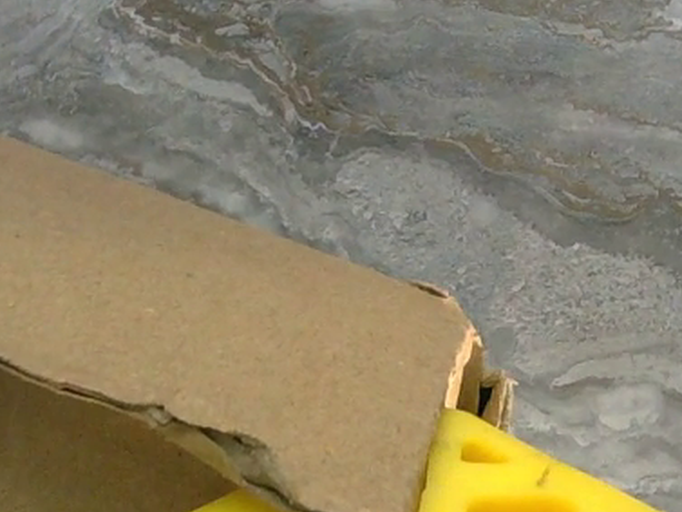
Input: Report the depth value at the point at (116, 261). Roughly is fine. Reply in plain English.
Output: The camera is 8 cm from the point at (116, 261).
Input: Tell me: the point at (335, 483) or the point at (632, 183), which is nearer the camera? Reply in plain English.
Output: The point at (335, 483).
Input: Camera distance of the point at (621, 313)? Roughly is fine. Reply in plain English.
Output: It's roughly 26 cm from the lens.
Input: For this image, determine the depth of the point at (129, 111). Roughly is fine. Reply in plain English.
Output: I'd say 33 cm.
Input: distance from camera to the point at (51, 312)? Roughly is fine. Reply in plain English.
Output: I'd say 8 cm.
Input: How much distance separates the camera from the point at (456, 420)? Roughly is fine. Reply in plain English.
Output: It's 9 cm away.
